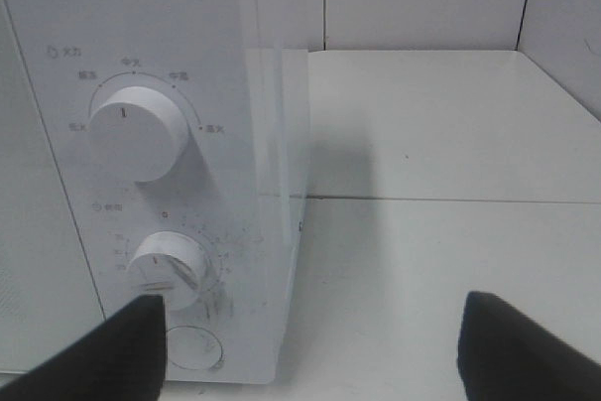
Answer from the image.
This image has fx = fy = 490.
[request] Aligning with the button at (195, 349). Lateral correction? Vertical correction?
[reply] left by 0.065 meters / down by 0.111 meters
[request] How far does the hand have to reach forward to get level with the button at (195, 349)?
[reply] ~0.137 meters
